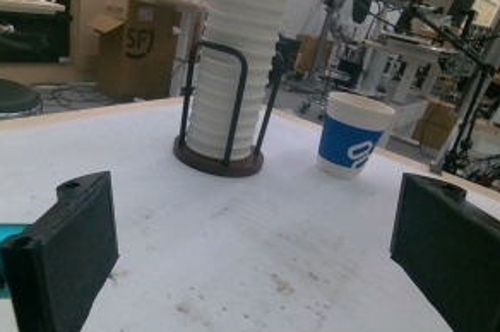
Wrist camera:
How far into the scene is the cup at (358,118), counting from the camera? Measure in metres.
approximately 0.424 m
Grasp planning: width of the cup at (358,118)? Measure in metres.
approximately 0.064 m
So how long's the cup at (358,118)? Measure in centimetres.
approximately 10.0 cm
